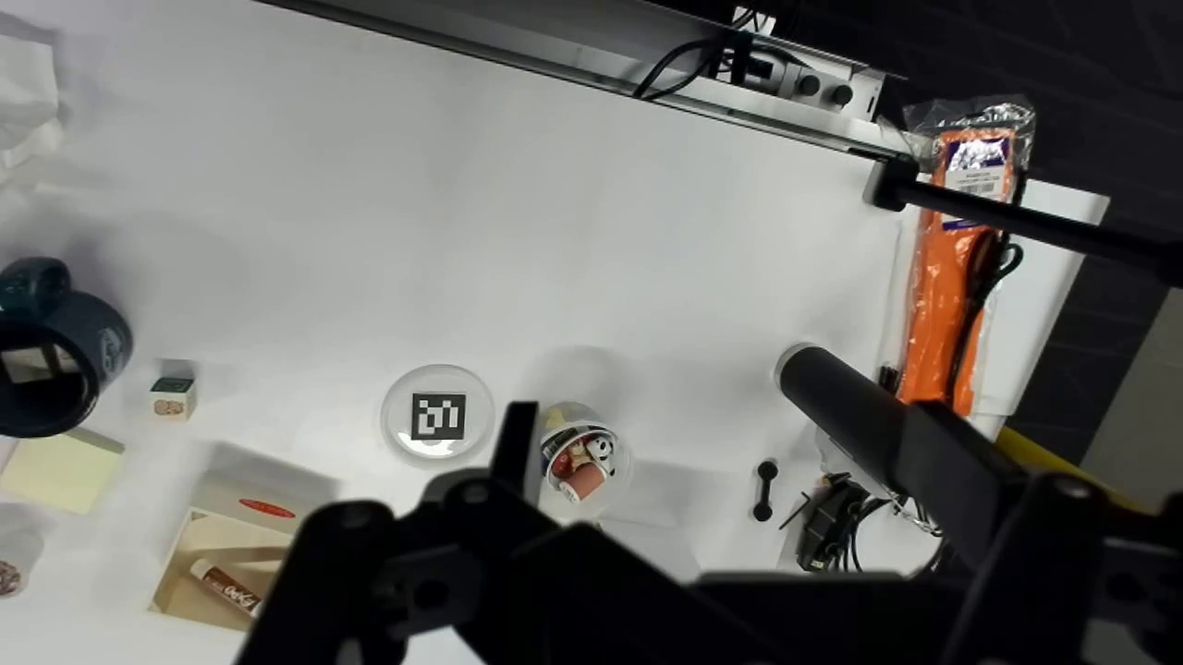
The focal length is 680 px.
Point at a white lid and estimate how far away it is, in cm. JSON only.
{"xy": [438, 415], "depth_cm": 72.4}
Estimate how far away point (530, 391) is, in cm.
74.1
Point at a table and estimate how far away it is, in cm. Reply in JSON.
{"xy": [463, 213], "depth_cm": 65.4}
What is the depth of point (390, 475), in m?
0.738
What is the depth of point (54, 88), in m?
0.541
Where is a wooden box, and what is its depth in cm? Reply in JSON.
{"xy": [227, 504], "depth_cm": 66.1}
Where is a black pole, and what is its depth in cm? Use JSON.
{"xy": [999, 217], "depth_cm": 60.8}
